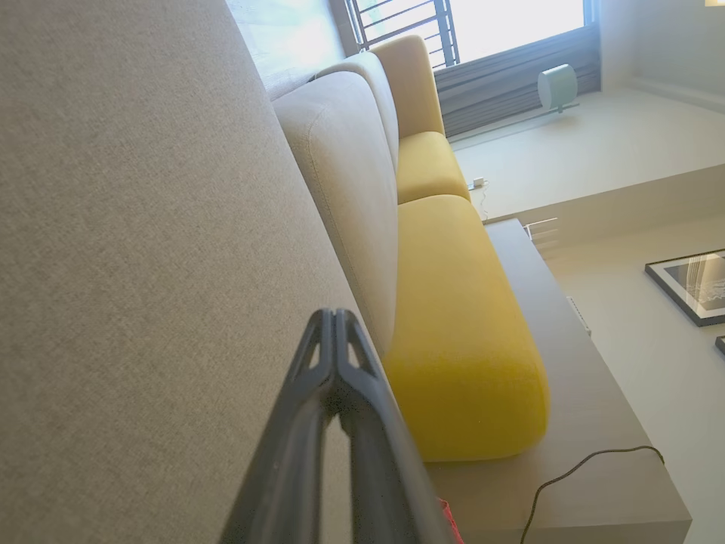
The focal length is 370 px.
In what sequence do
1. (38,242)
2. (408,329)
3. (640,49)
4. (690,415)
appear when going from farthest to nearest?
(640,49) → (690,415) → (408,329) → (38,242)

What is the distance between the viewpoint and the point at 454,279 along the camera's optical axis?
1163 mm

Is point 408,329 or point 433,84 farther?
point 433,84

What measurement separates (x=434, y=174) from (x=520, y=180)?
28.75 inches

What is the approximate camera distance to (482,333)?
37.20 inches

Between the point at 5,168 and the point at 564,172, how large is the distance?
8.486ft

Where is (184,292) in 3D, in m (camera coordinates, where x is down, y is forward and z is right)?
(0.011, 0.191, -0.096)

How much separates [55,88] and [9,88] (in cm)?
2.1

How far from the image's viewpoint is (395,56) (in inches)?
104.93

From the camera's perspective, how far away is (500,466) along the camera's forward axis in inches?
37.23

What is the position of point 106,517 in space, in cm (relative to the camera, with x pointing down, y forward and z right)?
(9.8, 13.1, -10.1)

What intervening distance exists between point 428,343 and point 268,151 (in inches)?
28.61

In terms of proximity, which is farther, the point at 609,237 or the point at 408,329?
the point at 609,237

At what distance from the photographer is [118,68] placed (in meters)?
0.18

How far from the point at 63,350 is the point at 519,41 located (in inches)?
165.62

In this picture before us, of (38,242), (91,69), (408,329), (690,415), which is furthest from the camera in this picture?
(690,415)

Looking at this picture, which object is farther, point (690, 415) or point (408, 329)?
point (690, 415)

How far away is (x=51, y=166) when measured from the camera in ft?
0.45

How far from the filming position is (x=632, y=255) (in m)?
1.92

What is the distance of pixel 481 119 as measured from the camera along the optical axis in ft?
11.92

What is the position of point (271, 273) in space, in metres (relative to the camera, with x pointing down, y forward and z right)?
(0.002, 0.286, -0.071)

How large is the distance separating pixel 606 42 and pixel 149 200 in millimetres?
4250

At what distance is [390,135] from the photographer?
1.93 m
